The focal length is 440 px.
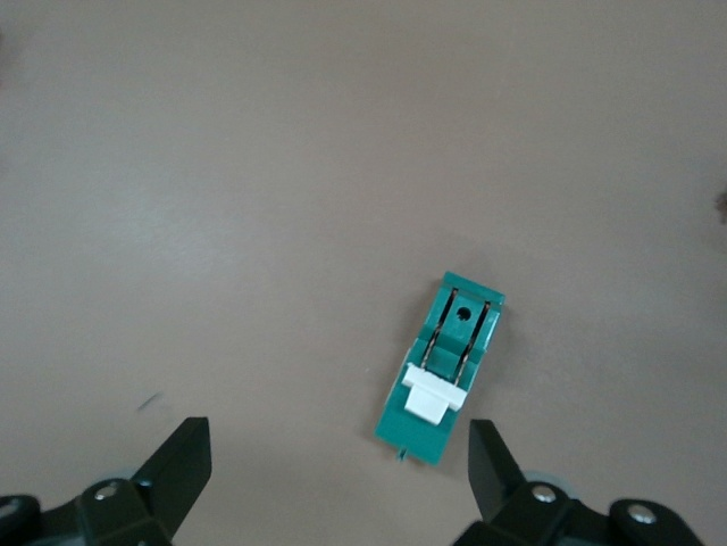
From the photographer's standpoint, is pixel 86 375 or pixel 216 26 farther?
pixel 216 26

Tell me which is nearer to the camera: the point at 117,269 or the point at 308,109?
the point at 117,269

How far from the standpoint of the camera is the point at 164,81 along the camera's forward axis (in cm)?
39.6

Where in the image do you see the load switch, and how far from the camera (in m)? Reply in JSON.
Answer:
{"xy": [440, 369], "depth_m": 0.270}

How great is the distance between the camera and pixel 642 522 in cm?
9.2

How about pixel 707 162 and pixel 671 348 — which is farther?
pixel 707 162

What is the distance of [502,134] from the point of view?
1.162 ft

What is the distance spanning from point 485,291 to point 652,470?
0.155m

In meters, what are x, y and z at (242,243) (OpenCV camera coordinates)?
(-0.098, -0.027, 0.345)

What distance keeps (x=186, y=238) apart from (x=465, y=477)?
0.271 meters

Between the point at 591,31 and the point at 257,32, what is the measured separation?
11.66 inches

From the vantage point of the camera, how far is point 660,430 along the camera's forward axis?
0.934 feet

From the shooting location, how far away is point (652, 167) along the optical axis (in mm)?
336

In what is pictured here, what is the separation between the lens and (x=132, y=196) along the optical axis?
365mm

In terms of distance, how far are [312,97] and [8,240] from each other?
28.0cm

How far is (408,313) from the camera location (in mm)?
319

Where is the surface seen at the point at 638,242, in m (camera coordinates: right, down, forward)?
(0.200, -0.026, 0.321)

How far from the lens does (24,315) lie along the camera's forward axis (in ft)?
1.121
